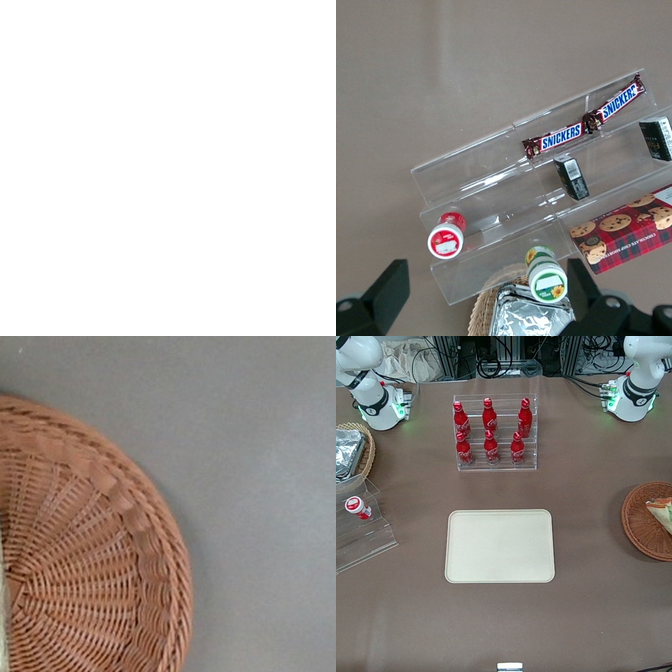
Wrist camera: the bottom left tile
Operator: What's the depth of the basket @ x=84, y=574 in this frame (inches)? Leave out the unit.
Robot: 16.8
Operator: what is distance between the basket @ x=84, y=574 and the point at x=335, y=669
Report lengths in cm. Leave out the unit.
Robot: 22.4
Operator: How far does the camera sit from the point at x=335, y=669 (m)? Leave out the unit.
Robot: 0.468
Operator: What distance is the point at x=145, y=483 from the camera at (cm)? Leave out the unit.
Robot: 38.2
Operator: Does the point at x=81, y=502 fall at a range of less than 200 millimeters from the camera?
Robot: no
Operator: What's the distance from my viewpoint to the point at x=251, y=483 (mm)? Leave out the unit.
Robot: 441
